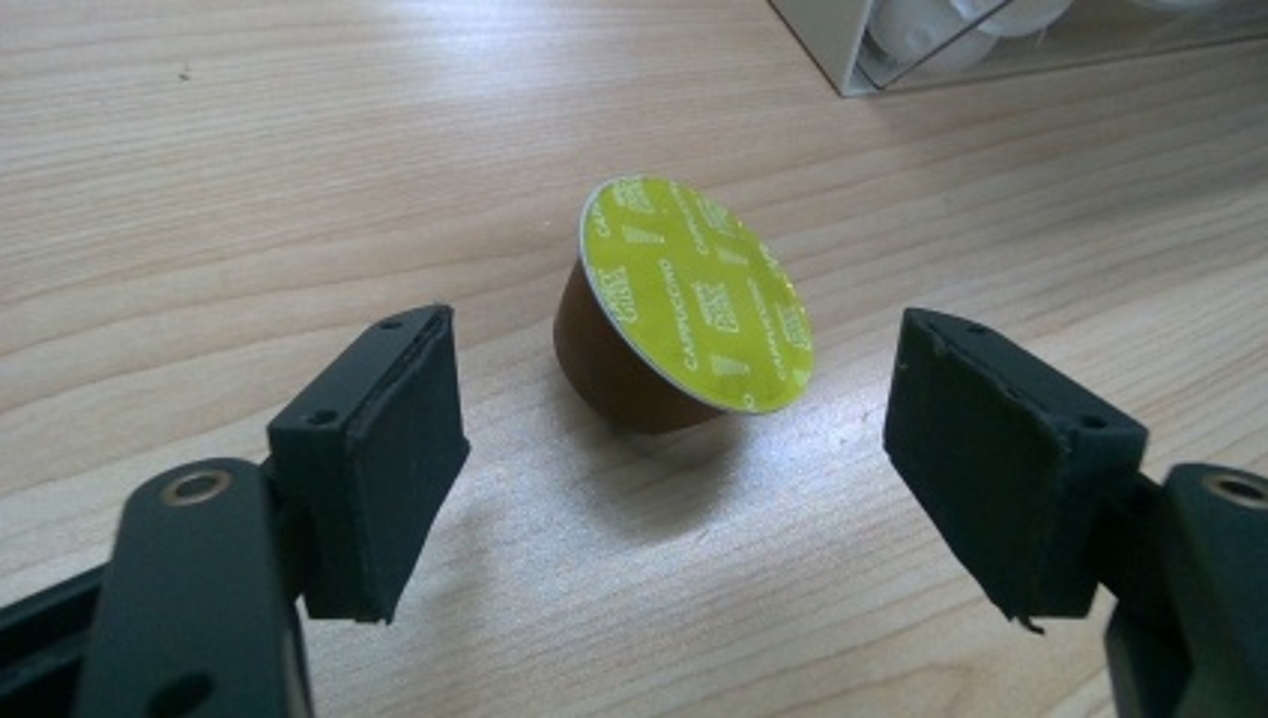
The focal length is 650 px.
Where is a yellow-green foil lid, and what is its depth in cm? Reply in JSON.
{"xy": [689, 279], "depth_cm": 12.0}
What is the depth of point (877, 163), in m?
0.199
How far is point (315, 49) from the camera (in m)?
0.191
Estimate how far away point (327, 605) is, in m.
0.074
